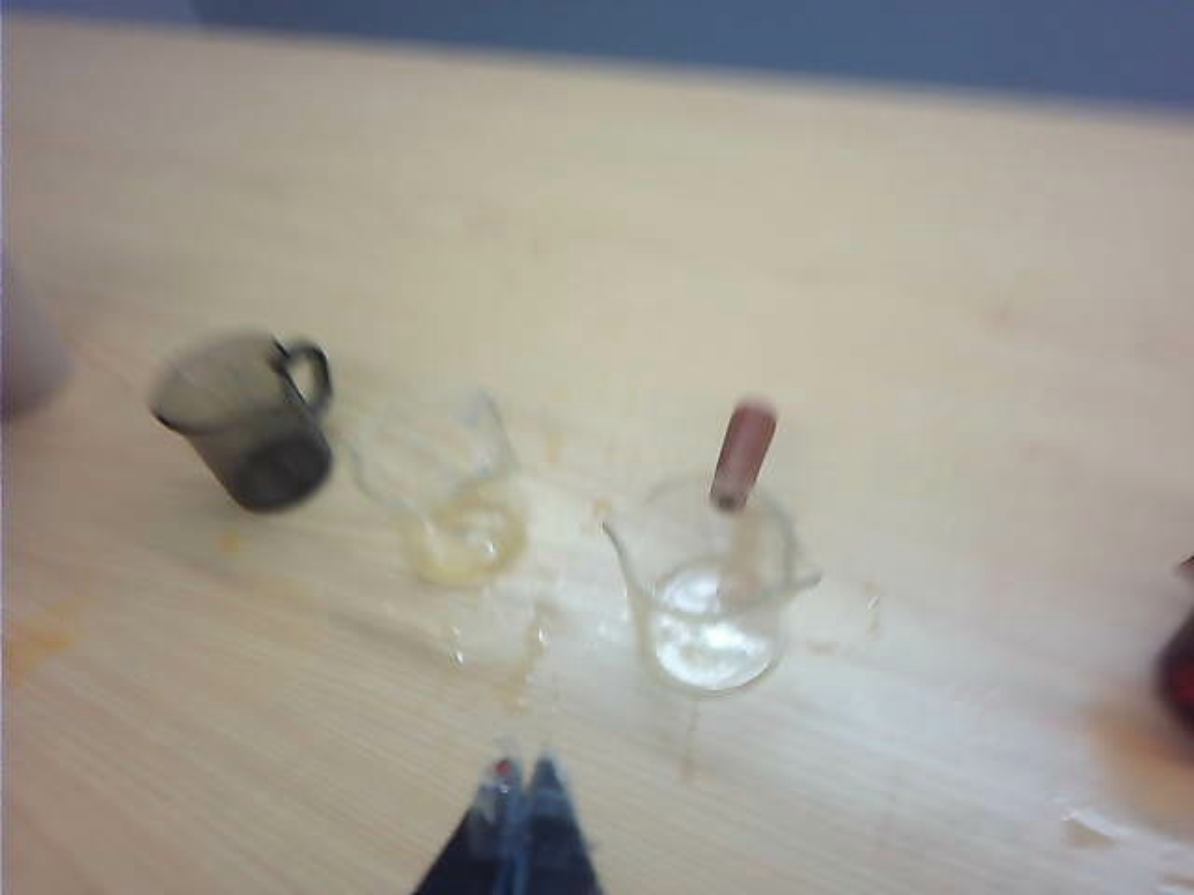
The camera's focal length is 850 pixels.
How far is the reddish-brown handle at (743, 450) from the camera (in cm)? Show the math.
Actual size ≈ 4.9 cm
Edge pixels: (723, 511), (760, 401)
Apparent size = sqrt((760 - 723)^2 + (511 - 401)^2) = 116 px
Distance from the camera = focal length * actual size / apparent size = 850 * 4.9 / 116 = 35.9 cm
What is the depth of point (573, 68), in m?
0.647
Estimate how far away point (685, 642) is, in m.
0.331
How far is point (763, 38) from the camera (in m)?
0.660
